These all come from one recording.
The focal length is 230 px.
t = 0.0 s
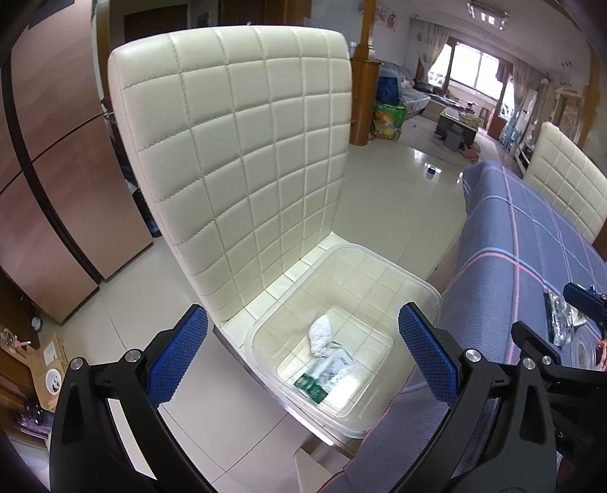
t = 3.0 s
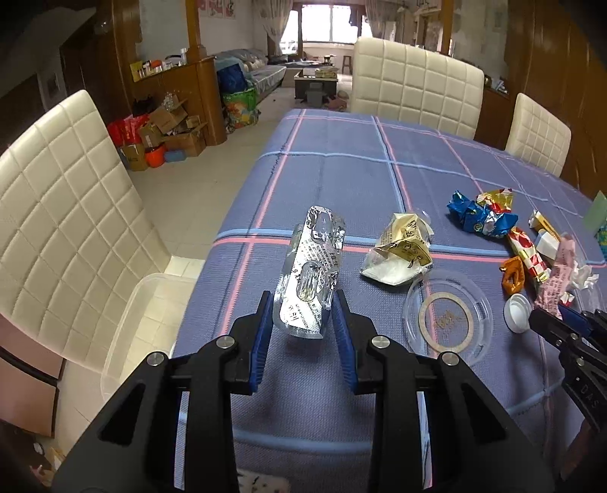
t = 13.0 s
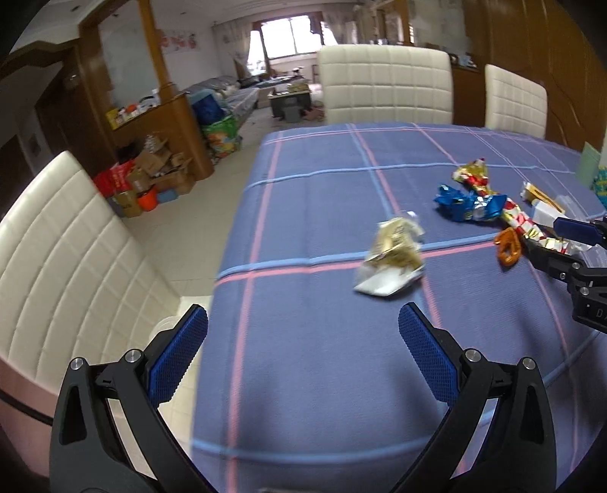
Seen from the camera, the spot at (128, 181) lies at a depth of 168.6 centimetres.
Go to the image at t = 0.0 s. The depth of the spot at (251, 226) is 36.6 centimetres.
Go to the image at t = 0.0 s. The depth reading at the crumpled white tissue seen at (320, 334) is 41.8 centimetres.
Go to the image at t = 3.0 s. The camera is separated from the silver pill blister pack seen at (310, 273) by 11.7 centimetres.
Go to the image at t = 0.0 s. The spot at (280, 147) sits 33.1 centimetres from the camera.
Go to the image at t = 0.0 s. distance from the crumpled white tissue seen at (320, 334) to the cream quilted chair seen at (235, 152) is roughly 34.2 centimetres
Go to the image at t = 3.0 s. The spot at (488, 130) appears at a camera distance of 52.5 centimetres.
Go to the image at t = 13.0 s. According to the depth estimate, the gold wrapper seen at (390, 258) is 17.7 centimetres from the camera.
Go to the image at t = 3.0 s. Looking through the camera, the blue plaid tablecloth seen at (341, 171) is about 29.1 centimetres away.
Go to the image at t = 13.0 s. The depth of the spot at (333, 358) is 15.7 centimetres.
